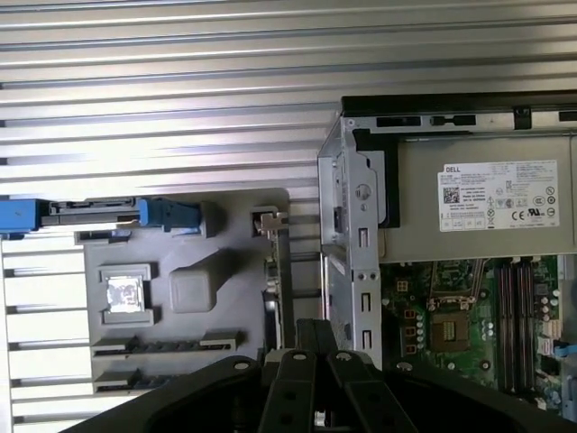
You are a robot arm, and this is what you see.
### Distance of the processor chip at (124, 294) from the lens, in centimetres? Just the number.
35.9

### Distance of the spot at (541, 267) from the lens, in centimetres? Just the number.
37.0

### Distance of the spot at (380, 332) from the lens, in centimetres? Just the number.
20.9

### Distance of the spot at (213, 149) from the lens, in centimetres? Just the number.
37.7

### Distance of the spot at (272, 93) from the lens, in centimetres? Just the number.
37.7

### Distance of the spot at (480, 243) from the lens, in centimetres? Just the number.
22.5

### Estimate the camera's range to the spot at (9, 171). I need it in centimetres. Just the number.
37.7

